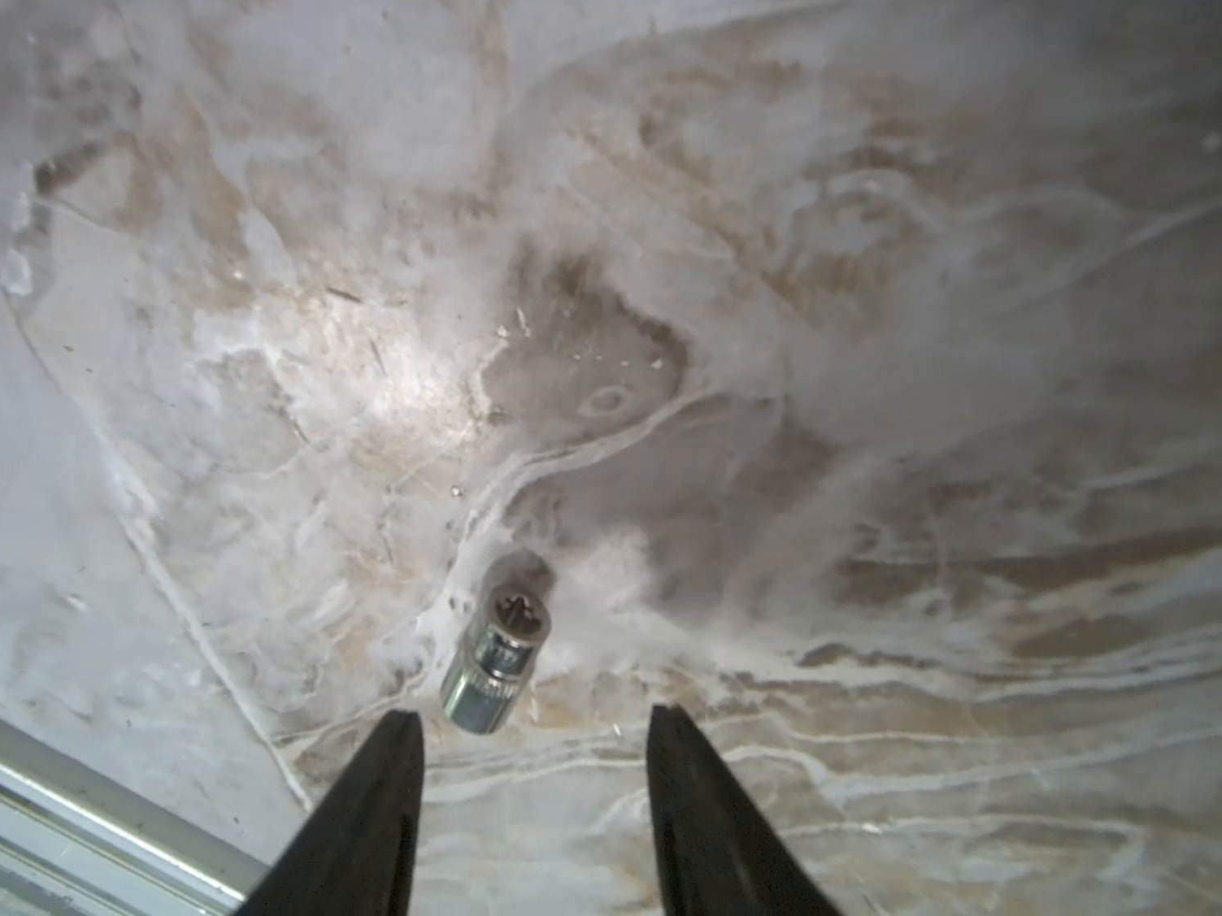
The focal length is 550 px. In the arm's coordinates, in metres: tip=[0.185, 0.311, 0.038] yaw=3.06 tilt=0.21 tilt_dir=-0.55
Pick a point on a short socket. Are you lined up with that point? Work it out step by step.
Short socket: pixel (508, 629)
Where the gripper would land: (562, 634)
Error right in the image ≈ -0.009 m
Error up in the image ≈ 0.009 m
Image right, in the arm's axes = (cos(yaw), sin(yaw)) = (cos(3.06), sin(3.06)) = (-0.997, 0.082)
Image up, in the arm's axes = (-sin(yaw), cos(yaw)) = (-0.082, -0.997)
Move = error right * image right + error up * image up = -0.009 * (-0.997, 0.082) + 0.009 * (-0.082, -0.997) = (0.008, -0.010) m
Target = tip + move = (0.185, 0.311) + (0.008, -0.010) = (0.193, 0.301) m
Length of the move = sqrt(0.008^2 + (-0.010)^2) = 0.013 m
Lined up (within 0.02 m)? 0.013 < 0.02, so yes
